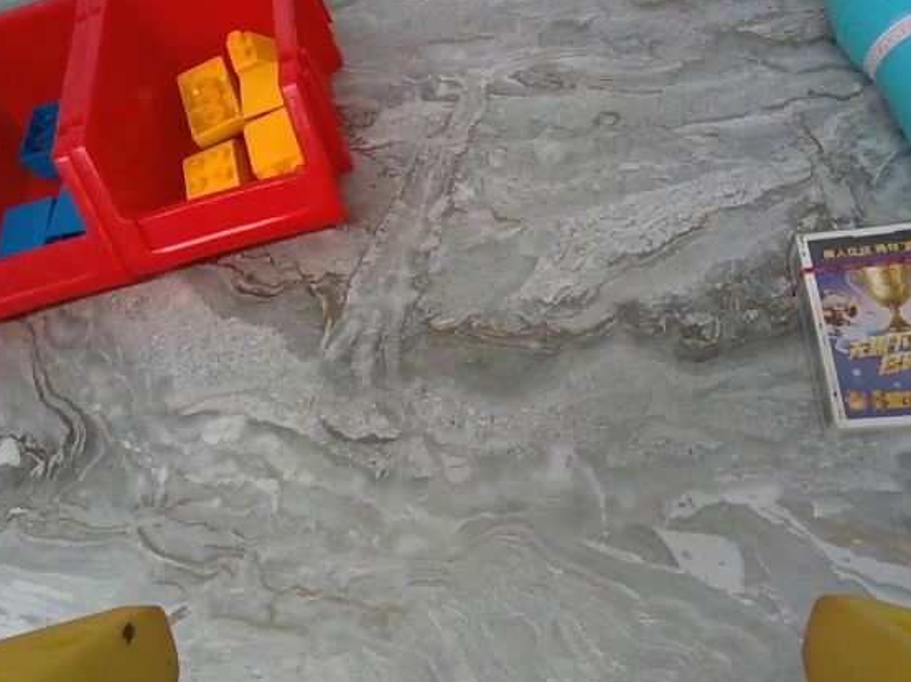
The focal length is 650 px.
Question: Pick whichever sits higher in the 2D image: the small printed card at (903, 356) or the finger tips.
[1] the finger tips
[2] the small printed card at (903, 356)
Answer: [2]

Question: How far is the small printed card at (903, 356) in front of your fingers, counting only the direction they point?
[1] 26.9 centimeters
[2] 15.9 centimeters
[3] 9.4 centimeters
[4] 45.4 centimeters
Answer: [2]

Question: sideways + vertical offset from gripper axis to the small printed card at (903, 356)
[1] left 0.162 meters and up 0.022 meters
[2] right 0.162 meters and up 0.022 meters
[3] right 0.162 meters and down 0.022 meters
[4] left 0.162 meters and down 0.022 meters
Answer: [3]

